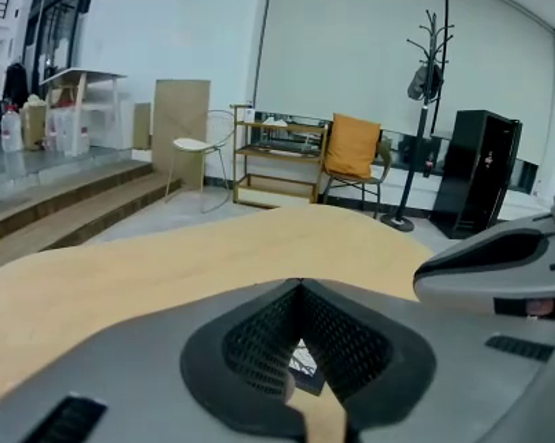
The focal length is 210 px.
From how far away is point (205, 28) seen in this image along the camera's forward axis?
4.392 ft

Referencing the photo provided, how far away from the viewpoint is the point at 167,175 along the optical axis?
188.4cm

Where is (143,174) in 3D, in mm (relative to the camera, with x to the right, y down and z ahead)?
(-1265, -398, 1775)

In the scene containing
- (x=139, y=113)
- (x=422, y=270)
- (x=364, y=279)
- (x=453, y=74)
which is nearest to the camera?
(x=422, y=270)

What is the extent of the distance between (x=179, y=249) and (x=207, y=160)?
5.546ft

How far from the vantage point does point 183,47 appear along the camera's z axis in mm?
1446

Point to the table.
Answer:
[109,274]

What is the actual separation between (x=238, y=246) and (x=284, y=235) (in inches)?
4.49

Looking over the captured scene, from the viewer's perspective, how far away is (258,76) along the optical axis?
64.18 inches

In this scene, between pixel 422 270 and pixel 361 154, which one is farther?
pixel 361 154

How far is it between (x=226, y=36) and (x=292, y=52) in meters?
0.619

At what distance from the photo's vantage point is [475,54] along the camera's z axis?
108.0 cm

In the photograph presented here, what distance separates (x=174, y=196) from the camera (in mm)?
1729

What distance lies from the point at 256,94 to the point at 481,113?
6.332ft

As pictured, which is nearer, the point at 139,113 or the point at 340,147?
the point at 340,147

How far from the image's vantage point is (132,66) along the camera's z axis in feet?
5.220

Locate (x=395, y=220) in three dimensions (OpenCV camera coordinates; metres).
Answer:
(1.027, 0.025, 1.661)

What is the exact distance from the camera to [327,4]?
1209mm
